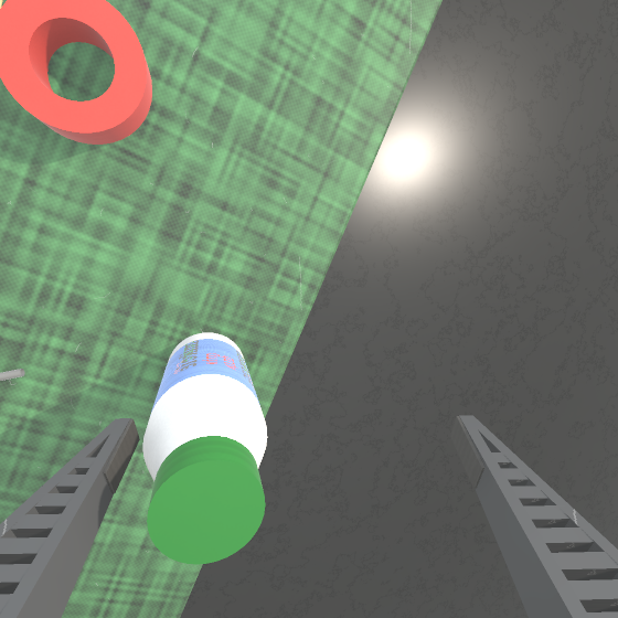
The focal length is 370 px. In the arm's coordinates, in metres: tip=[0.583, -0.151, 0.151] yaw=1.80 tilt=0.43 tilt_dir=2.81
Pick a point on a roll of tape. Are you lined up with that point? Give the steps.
Roll of tape: at (56, 29)
Going straight down, the gripper lands at: (257, 348)
Gap right in the image ≈ -0.085 m
Gap up in the image ≈ 0.150 m
Image right, in the arm's axes = (cos(yaw), sin(yaw)) = (cos(1.80), sin(1.80)) = (-0.227, 0.974)
Image up, in the arm's axes = (-sin(yaw), cos(yaw)) = (-0.974, -0.227)
Move = gap right × image right + gap up × image up = -0.085 × (-0.227, 0.974) + 0.150 × (-0.974, -0.227) = (-0.127, -0.117) m
New position = tip + move = (0.583, -0.151) + (-0.127, -0.117) = (0.456, -0.268) m
Length of the move = √((-0.127)² + (-0.117)²) = 0.173 m
Lined up (within 0.02 m)? 0.173 ≥ 0.02, so no
